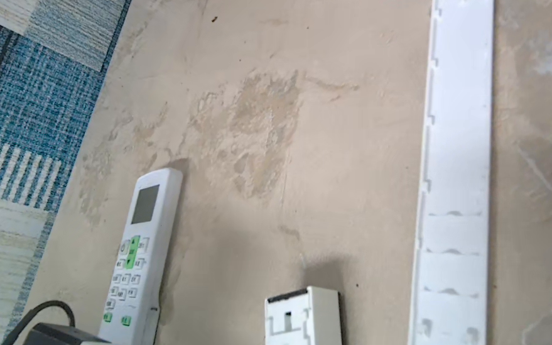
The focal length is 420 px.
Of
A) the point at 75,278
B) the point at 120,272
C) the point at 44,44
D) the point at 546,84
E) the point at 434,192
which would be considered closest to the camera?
the point at 546,84

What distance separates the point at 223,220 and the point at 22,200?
46.3cm

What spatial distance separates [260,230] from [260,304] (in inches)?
1.50

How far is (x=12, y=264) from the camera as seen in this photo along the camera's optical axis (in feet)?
2.022

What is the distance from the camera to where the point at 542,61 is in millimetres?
153

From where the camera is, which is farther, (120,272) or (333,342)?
(120,272)

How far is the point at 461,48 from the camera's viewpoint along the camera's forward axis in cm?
17.9

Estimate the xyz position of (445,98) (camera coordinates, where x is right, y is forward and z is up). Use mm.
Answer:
(74, 179, 30)

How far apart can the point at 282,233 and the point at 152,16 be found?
0.393 metres

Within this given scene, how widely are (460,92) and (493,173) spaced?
37 mm

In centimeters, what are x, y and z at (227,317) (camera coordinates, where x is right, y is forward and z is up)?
(-2.7, 25.2, -7.7)

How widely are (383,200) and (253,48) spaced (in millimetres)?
175

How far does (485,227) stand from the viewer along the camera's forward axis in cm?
15.1

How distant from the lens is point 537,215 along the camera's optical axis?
0.141 m

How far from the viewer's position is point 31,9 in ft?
2.037

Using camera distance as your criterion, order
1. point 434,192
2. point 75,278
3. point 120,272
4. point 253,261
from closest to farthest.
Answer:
point 434,192 < point 253,261 < point 120,272 < point 75,278

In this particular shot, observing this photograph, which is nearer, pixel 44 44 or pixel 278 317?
pixel 278 317

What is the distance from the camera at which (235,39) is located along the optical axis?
0.344 meters

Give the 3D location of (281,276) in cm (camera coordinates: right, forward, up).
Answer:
(0.4, 22.8, -5.1)

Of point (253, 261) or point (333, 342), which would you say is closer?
point (333, 342)

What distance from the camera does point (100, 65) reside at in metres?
0.683

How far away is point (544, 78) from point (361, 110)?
87mm

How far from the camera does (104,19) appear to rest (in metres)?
0.684
